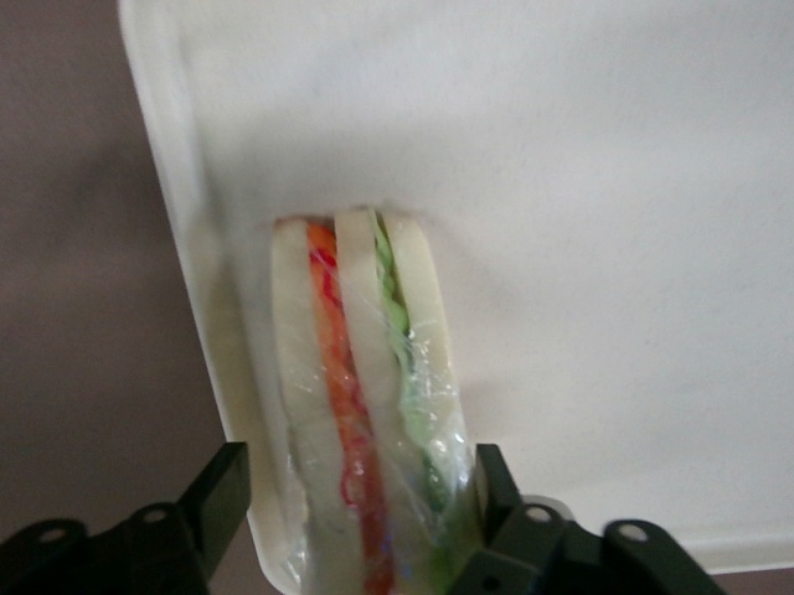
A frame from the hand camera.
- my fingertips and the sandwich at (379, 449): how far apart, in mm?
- roughly 44 mm
